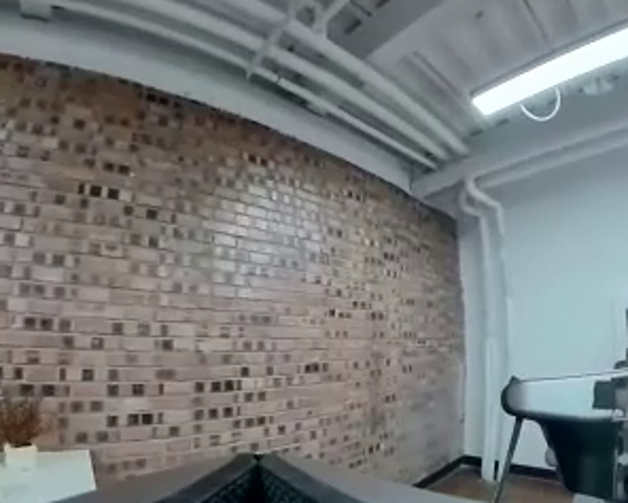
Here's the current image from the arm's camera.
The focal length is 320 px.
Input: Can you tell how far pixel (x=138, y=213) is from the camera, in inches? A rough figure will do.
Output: That's 47 in.
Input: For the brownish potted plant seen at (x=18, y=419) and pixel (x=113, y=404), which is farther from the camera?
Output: Pixel (x=113, y=404), by depth.
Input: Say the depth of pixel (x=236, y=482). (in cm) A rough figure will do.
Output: Roughly 8 cm from the viewpoint.
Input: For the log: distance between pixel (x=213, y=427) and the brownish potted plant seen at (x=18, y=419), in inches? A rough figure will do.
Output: About 31 in, straight-line.
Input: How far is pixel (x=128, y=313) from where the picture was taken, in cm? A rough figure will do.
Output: Around 107 cm.
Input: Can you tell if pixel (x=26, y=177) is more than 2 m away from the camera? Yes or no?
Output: no
